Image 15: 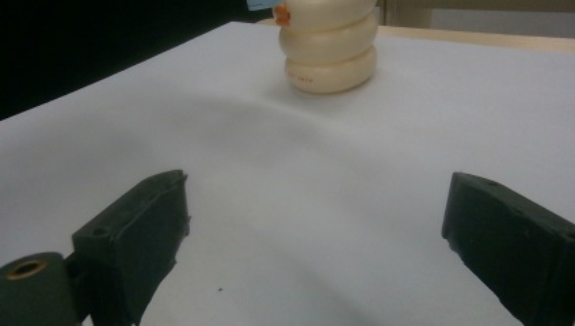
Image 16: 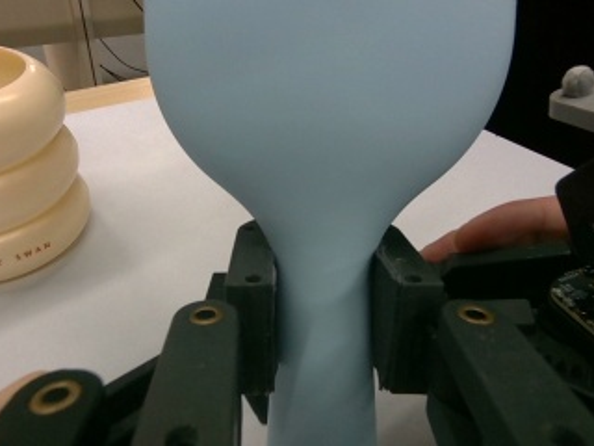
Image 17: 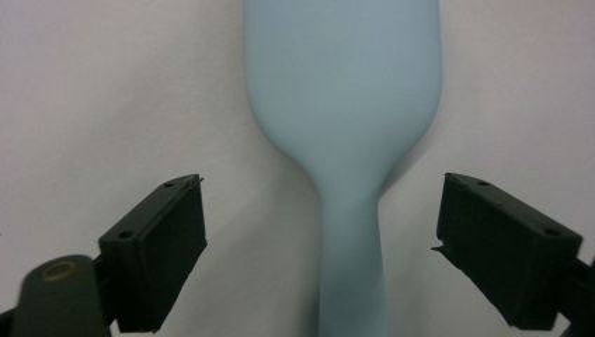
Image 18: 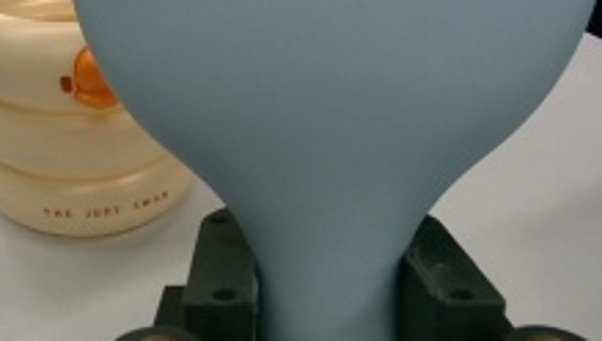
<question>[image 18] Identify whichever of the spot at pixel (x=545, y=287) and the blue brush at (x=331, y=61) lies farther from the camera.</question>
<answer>The spot at pixel (x=545, y=287).</answer>
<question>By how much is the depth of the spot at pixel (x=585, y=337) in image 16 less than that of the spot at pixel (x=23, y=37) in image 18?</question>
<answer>100 mm.</answer>
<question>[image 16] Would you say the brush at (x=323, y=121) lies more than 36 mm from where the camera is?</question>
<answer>Yep.</answer>
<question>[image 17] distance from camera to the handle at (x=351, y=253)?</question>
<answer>About 90 mm.</answer>
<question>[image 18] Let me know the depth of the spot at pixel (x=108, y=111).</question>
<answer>About 226 mm.</answer>
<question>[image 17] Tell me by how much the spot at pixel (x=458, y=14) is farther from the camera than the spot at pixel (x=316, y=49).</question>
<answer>About 62 mm.</answer>
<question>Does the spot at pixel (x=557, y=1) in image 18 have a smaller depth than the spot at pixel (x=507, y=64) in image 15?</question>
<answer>Yep.</answer>
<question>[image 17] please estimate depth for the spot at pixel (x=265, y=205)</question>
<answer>About 136 mm.</answer>
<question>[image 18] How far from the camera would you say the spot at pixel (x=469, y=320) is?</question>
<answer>About 75 mm.</answer>
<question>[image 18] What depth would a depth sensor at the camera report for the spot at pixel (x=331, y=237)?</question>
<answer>About 85 mm.</answer>
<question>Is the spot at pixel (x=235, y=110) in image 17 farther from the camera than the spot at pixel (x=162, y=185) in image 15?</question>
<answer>Yep.</answer>
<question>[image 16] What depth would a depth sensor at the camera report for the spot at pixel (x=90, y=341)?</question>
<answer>About 198 mm.</answer>
